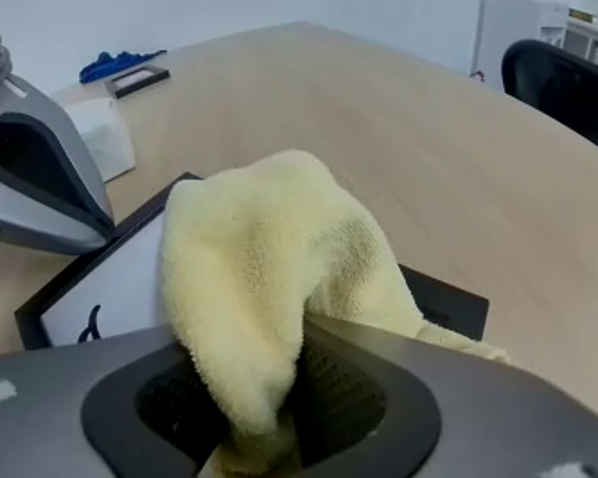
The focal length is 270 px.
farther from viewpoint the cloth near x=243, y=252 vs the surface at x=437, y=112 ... the surface at x=437, y=112
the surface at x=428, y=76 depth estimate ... 0.292 meters
